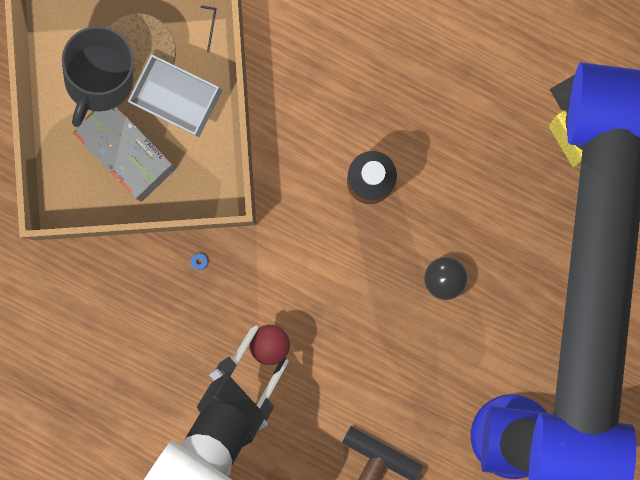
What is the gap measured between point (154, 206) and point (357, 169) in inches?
11.86

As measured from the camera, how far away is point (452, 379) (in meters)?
2.319

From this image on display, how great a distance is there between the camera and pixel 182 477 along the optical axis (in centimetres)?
192.2

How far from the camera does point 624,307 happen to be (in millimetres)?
1702

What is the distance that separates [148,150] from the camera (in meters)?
2.251

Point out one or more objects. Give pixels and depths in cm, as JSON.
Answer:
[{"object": "ball", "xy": [270, 345], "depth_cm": 219.2}, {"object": "box", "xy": [125, 151], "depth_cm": 225.1}]

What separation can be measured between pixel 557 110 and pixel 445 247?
240mm

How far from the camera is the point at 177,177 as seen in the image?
7.630 feet

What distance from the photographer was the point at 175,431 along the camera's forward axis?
231.8 centimetres

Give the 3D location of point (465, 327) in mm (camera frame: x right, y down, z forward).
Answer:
(197, 118, 2321)

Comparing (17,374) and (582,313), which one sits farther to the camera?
(17,374)

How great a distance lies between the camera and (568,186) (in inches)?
91.61

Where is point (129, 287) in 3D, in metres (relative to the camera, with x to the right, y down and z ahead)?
(-0.258, 0.064, 2.324)

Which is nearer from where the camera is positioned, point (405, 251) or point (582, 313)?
point (582, 313)

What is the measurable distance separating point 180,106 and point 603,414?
31.96 inches

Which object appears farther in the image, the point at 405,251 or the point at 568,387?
the point at 405,251

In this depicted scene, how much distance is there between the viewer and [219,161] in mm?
2326

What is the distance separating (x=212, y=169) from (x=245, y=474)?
1.358 feet
